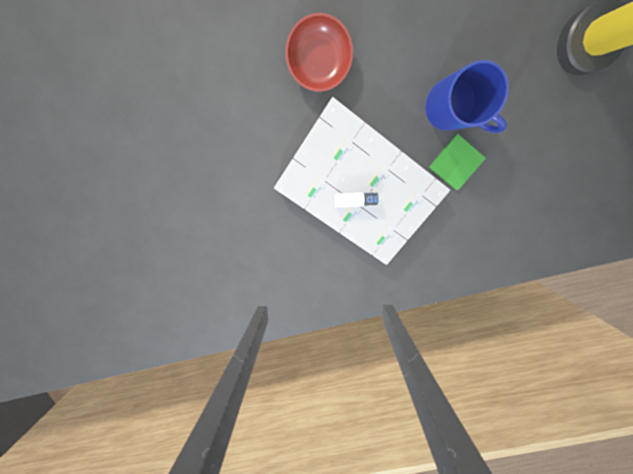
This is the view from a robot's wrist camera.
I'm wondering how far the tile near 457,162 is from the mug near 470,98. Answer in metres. The distance is about 0.098 m.
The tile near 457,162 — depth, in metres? Looks like 0.444 m.
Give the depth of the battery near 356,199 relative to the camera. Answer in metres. 0.418 m, roughly.
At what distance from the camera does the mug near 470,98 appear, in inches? Roughly 16.4 in from the viewpoint.
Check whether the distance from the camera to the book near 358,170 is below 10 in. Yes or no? No
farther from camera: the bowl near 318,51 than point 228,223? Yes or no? No
